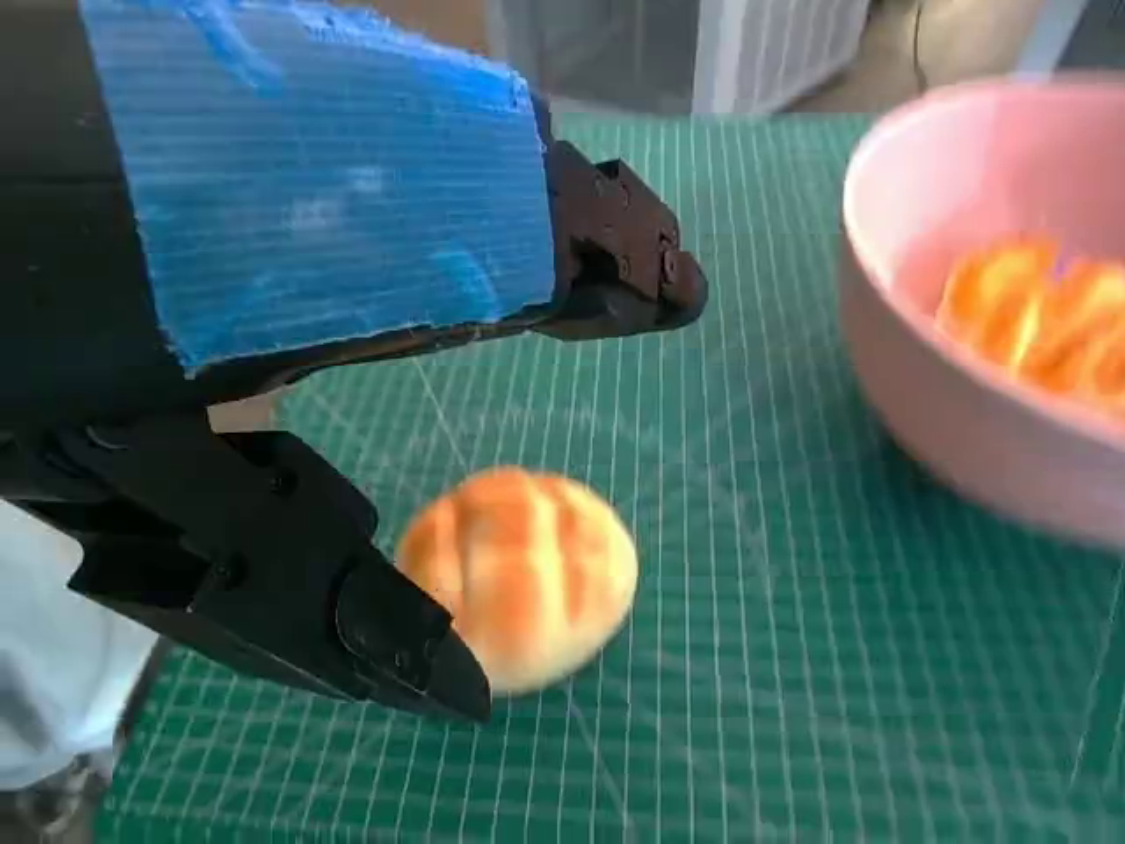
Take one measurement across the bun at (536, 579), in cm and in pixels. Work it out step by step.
Real span ≈ 7.1 cm
Edges: (463, 480), (594, 656)
Span in pixels = √((594 − 463)² + (656 − 480)²) = 219 px
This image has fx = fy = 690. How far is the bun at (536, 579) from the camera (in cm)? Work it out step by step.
Distance = focal length × real span ÷ span in pixels = 690 × 7.1 ÷ 219 = 22.4 cm
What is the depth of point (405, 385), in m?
0.316
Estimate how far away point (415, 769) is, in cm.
21.4
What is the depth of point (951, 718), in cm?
21.3
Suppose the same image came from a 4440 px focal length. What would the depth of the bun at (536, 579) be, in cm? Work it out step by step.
Distance = focal length × real span ÷ span in pixels = 4440 × 7.1 ÷ 219 = 143.9 cm
